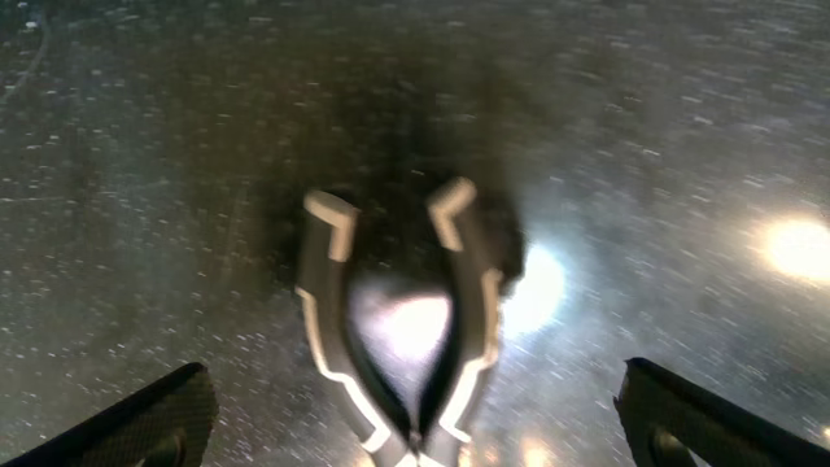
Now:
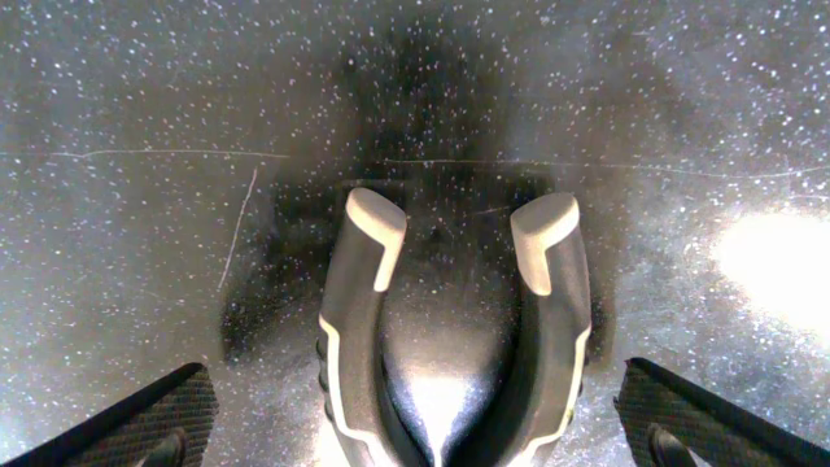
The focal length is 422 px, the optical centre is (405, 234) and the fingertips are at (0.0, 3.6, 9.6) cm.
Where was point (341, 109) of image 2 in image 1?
[299, 139]
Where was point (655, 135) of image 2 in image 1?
[525, 129]
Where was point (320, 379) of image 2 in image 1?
[304, 338]
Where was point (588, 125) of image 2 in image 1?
[474, 128]
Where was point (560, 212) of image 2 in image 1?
[458, 190]
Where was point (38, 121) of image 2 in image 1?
[85, 171]
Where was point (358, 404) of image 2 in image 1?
[336, 351]
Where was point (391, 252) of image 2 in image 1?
[343, 231]
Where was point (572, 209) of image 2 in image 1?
[468, 187]
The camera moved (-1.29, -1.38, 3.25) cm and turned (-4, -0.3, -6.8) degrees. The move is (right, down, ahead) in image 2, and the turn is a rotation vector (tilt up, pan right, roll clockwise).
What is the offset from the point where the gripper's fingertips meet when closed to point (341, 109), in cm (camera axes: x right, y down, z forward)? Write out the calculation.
Same point in image 1: (299, 139)
Lens distortion: small
Corrected for the turn = (299, 139) rotated by (4, 0.3, 6.8) degrees = (313, 96)
Disparity in x = 313 − 341 = -28 px
Pixels from centre = 313 − 405 = -92 px
Depth = (focal length × move right − pixels from centre × move ahead) / disparity = (422 × (-1.29) − (-92) × 3.25) / (-28) = (-544.38 − (-299)) / (-28) = -245.38 / (-28) = 8.8 cm
Right of the camera = (x − centre x) × depth / focal length = (341 − 405) × 8.8 / 422 = -1.3 cm
Down from the camera = (y − centre y) × depth / focal length = (109 − 234) × 8.8 / 422 = -2.6 cm
From the fingertips = (right, down, depth) − fingertips = (-1.3, -2.6, 8.8) − (0.0, 3.6, 9.6) = (-1.3, -6.2, -0.8) cm
Is that point where the fingertips would close? no
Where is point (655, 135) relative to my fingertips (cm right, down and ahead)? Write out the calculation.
Same point in image 1: (525, 129)
Lens distortion: small
Corrected for the turn = (525, 129) rotated by (4, 0.3, 6.8) degrees = (543, 113)
Disparity in x = 543 − 655 = -112 px
Pixels from centre = 543 − 405 = 138 px
Depth = (focal length × move right − pixels from centre × move ahead) / disparity = (422 × (-1.29) − 138 × 3.25) / (-112) = (-544.38 − 448.5) / (-112) = -992.88 / (-112) = 8.9 cm
Right of the camera = (x − centre x) × depth / focal length = (655 − 405) × 8.9 / 422 = 5.3 cm
Down from the camera = (y − centre y) × depth / focal length = (135 − 234) × 8.9 / 422 = -2.1 cm
From the fingertips = (right, down, depth) − fingertips = (5.3, -2.1, 8.9) − (0.0, 3.6, 9.6) = (5.3, -5.7, -0.7) cm
Is that point where the fingertips would close? no
